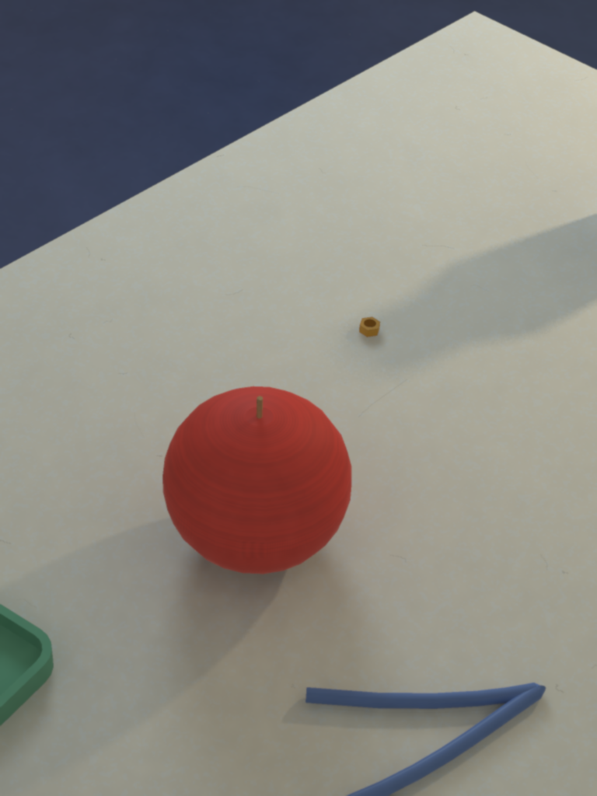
The distance between the camera and the spot at pixel (369, 696) comes out to 63.7cm.
A string stretched from the spot at pixel (369, 696) to the nut at (370, 329) would measure 22.7cm.
As far as I can tell, the spot at pixel (348, 702) is 63.7cm from the camera.
Relative to the camera, the nut at (370, 329) sits at a depth of 80.4cm.
In camera coordinates, the spot at pixel (182, 519) has a depth of 65.9cm.
